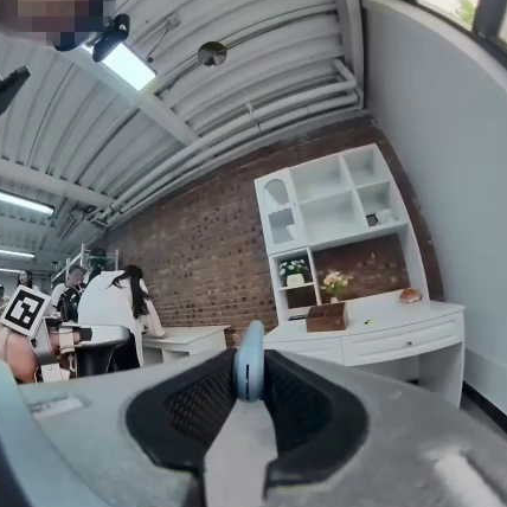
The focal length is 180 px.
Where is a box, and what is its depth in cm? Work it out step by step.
Position in the image: (325, 316)
Edges: (305, 318), (347, 316)
Apparent size = √((347 − 305)² + (318 − 316)²) = 42 px
Actual size ≈ 20.3 cm
Distance = focal length × actual size ÷ apparent size = 180 × 20.3 ÷ 42 = 87.0 cm
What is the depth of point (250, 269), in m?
1.68
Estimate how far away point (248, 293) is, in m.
1.66
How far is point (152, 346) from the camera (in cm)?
128.4
